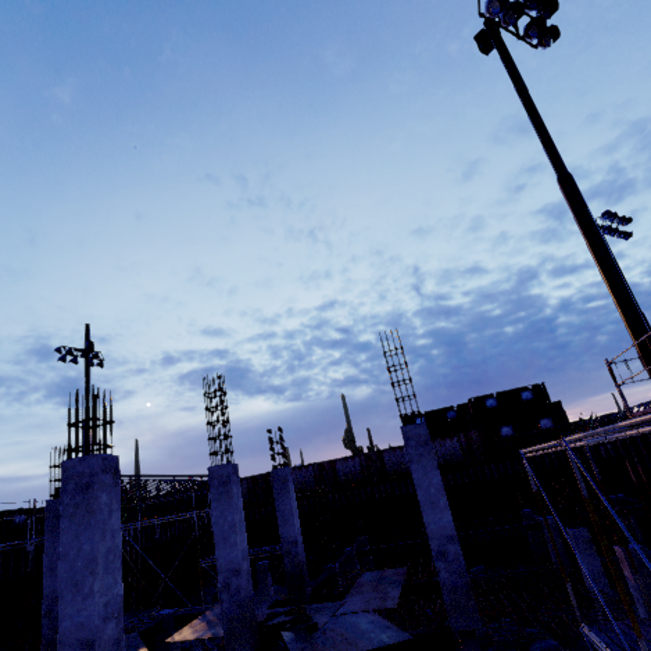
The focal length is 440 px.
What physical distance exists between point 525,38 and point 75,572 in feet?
52.7

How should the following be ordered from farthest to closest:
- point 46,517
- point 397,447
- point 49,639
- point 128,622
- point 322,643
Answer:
1. point 397,447
2. point 128,622
3. point 46,517
4. point 49,639
5. point 322,643

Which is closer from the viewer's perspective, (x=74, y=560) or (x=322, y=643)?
(x=74, y=560)

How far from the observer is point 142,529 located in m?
23.8

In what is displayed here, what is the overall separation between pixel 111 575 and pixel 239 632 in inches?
199

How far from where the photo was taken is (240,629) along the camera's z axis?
9.90m

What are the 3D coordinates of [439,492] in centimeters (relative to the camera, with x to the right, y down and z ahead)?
(247, 371, 999)

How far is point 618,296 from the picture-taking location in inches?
396

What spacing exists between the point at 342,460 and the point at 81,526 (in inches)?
1270

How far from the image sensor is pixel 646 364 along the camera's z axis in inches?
379

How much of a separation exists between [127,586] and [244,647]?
15399mm

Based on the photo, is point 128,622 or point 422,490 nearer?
point 422,490

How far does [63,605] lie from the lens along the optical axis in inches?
233

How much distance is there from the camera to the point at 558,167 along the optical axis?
11310mm

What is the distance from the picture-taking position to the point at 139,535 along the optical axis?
924 inches

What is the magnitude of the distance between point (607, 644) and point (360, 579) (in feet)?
26.7

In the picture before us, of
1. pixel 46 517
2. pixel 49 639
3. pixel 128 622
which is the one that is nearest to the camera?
pixel 49 639

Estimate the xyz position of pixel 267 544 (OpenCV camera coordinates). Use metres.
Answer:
(-4.60, 16.93, 33.72)

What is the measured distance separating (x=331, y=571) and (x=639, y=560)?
11.0m

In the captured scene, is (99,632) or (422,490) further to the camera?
(422,490)

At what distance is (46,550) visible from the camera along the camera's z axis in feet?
37.5

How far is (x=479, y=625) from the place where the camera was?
908 centimetres

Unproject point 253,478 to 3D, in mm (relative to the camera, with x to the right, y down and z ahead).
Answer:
(-6388, 13335, 38010)
